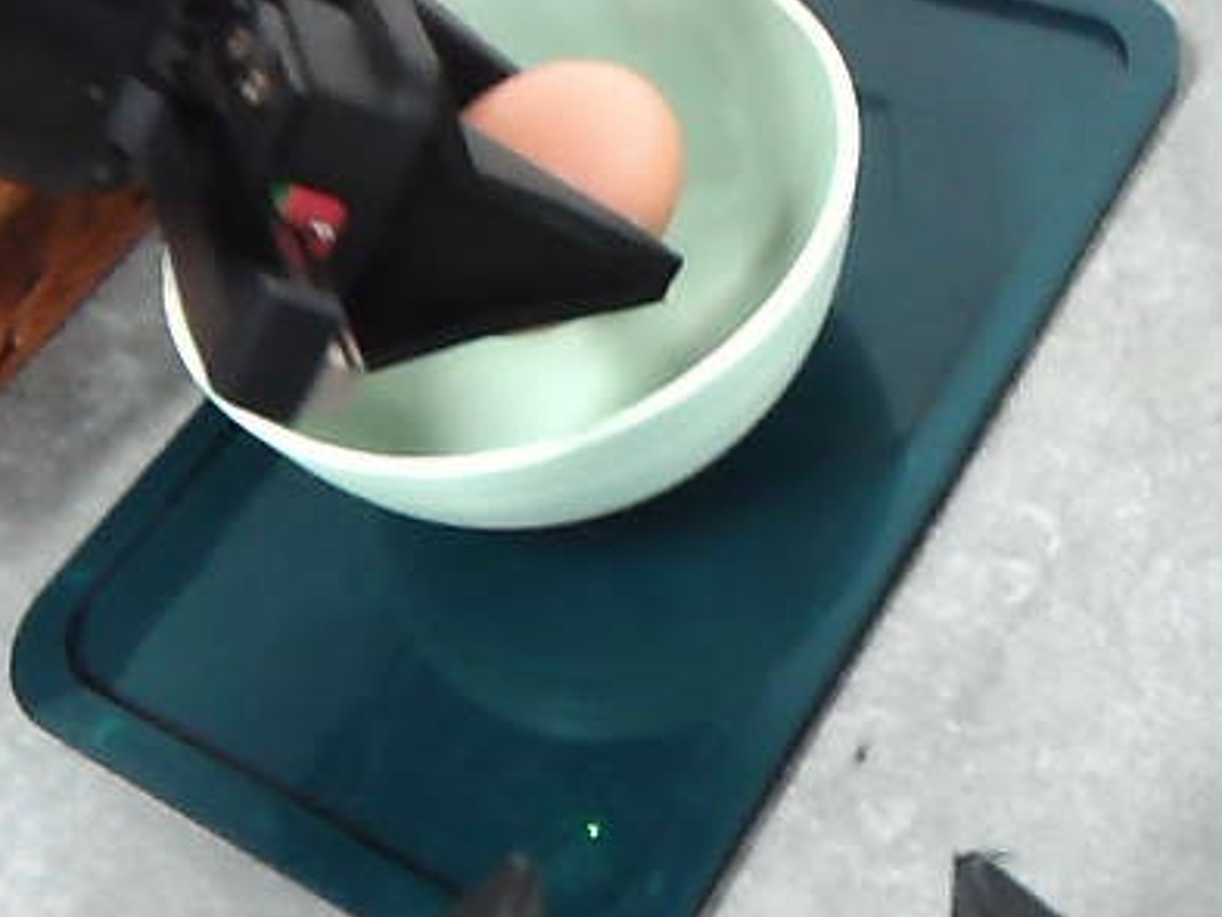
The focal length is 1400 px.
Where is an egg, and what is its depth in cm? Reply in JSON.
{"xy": [583, 119], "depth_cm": 25.5}
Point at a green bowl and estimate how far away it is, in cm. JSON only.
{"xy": [769, 231], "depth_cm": 29.1}
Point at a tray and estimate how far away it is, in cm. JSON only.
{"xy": [390, 704], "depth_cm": 28.0}
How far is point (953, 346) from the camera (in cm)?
29.7
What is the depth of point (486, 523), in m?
0.26
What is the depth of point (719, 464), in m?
0.29
